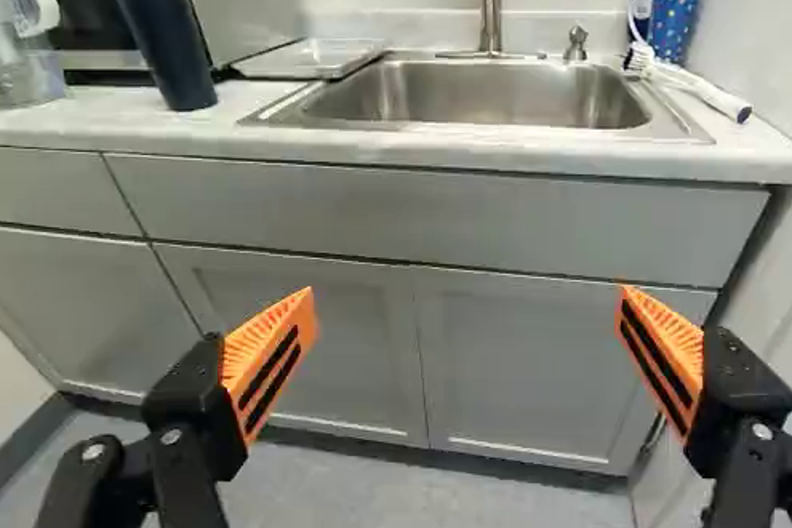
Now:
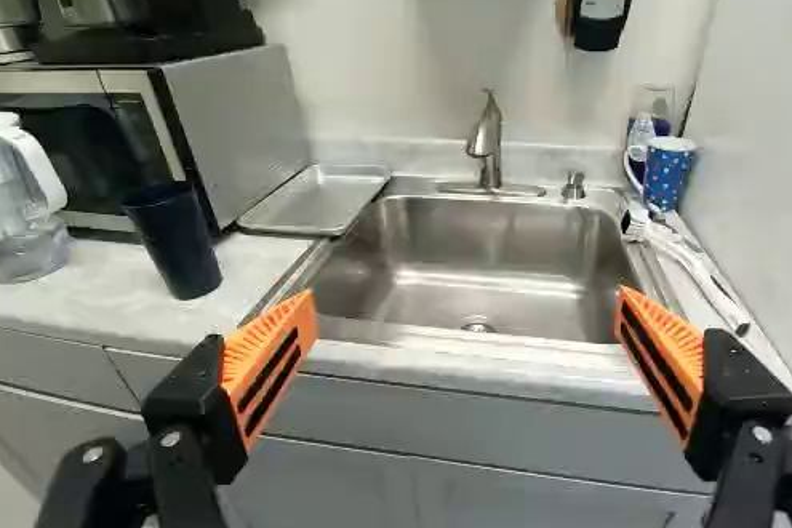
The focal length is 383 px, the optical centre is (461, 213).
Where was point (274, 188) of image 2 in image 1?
[270, 47]
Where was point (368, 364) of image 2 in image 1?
[367, 144]
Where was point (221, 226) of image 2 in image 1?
[216, 66]
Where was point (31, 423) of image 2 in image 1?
[32, 273]
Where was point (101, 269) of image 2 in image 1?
[96, 100]
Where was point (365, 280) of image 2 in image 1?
hidden
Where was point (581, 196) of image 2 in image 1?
[583, 57]
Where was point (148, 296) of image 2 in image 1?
[145, 110]
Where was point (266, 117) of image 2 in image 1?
out of view
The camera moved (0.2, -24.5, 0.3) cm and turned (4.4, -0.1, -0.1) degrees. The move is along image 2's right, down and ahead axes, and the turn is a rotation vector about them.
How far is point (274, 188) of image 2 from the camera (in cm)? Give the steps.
In image 1: (270, 47)
Lens distortion: small
Without the rotation = (270, 47) rotated by (-4.4, 0.1, 0.1) degrees = (277, 81)
Disparity in y = 81 - 188 = -107 px
Pixels from centre = 81 - 213 = -132 px
Depth = (focal length * move down - pixels from centre * move ahead) / disparity = (383 * (-24.5) - (-132) * 0.3) / (-107) = (-9383.5 - (-39.6)) / (-107) = -9343.9 / (-107) = 87.3 cm
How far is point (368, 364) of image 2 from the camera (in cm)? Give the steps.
In image 1: (367, 144)
Lens distortion: small
Without the rotation = (367, 144) rotated by (-4.4, 0.1, 0.1) degrees = (369, 174)
Disparity in y = 174 - 364 = -190 px
Pixels from centre = 174 - 213 = -39 px
Depth = (focal length * move down - pixels from centre * move ahead) / disparity = (383 * (-24.5) - (-39) * 0.3) / (-190) = (-9383.5 - (-11.7)) / (-190) = -9371.8 / (-190) = 49.3 cm
